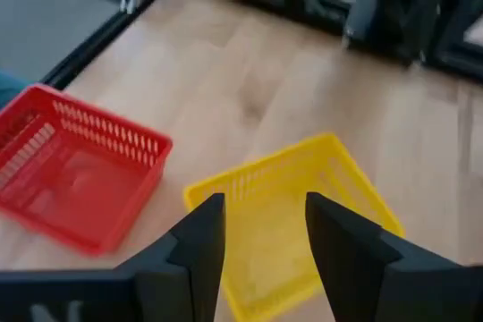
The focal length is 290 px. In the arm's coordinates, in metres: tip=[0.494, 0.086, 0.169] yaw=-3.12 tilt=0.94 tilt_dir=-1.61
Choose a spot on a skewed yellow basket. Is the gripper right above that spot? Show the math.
Skewed yellow basket: pixel (270, 278)
Where the gripper would land: (236, 290)
Gap right in the picture: about 0.030 m
Gap up in the picture: about 0.010 m
Picture right, in the arm's axes = (cos(yaw), sin(yaw)) = (cos(-3.12), sin(-3.12)) = (-1.000, -0.022)
Picture up, in the arm's axes = (-sin(yaw), cos(yaw)) = (0.022, -1.000)
Move = gap right * picture right + gap up * picture up = 0.030 * (-1.000, -0.022) + 0.010 * (0.022, -1.000) = (-0.030, -0.011) m
Goal = tip + move = (0.494, 0.086) + (-0.030, -0.011) = (0.464, 0.075) m
Distance to move = sqrt((-0.030)^2 + (-0.011)^2) = 0.032 m
Lined up (within 0.02 m)? 0.032 >= 0.02, so no
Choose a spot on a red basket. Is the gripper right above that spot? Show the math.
Red basket: pixel (59, 164)
Where the gripper would land: (236, 290)
Gap right in the picture: about -0.181 m
Gap up in the picture: about 0.114 m
Picture right, in the arm's axes = (cos(yaw), sin(yaw)) = (cos(-3.12), sin(-3.12)) = (-1.000, -0.022)
Picture up, in the arm's axes = (-sin(yaw), cos(yaw)) = (0.022, -1.000)
Move = gap right * picture right + gap up * picture up = -0.181 * (-1.000, -0.022) + 0.114 * (0.022, -1.000) = (0.184, -0.110) m
Goal = tip + move = (0.494, 0.086) + (0.184, -0.110) = (0.678, -0.024) m
Distance to move = sqrt(0.184^2 + (-0.110)^2) = 0.214 m
Lined up (within 0.02 m)? 0.214 >= 0.02, so no
